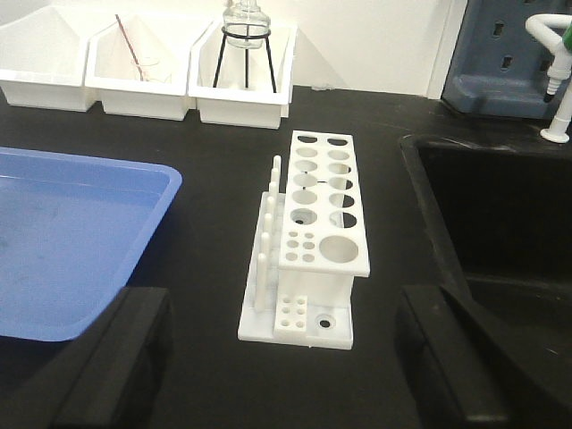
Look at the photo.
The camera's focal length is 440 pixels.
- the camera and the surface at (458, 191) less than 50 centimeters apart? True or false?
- false
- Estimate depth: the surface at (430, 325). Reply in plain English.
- The surface at (430, 325) sits about 9.9 centimeters away.
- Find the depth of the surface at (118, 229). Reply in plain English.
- Approximately 49.1 centimeters.
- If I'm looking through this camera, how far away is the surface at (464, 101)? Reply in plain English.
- Roughly 78.0 centimeters.
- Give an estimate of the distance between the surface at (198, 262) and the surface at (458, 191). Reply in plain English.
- Roughly 49.3 centimeters.
